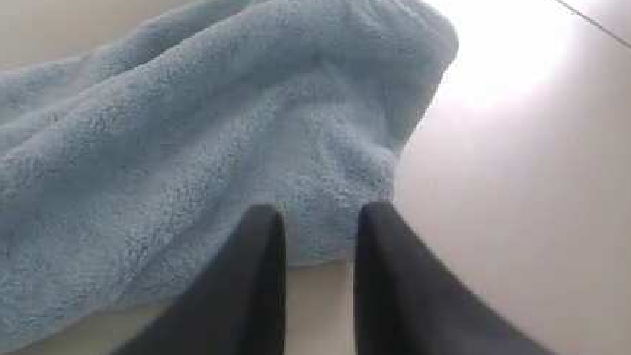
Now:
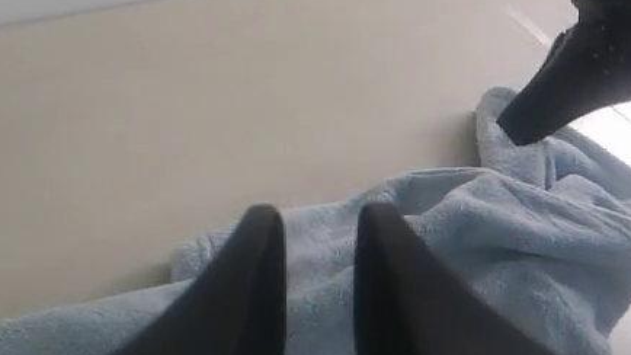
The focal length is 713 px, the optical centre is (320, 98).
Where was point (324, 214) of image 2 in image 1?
[52, 73]
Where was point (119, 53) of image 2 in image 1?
out of view
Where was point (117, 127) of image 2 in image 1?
out of view
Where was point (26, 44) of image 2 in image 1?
out of view
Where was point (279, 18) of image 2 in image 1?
out of view
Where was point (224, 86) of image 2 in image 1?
out of view
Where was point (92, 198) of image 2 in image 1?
out of view
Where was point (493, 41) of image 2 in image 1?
out of view
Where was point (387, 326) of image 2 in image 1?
on the gripper
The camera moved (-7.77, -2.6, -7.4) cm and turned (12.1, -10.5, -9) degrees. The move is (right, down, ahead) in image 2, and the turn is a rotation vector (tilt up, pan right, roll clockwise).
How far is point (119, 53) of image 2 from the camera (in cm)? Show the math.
Same point in image 1: out of view, so can't triangulate
Depth by eye ≈ 53.8 cm
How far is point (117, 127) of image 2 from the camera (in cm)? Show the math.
Same point in image 1: out of view, so can't triangulate
Depth by eye ≈ 47.5 cm
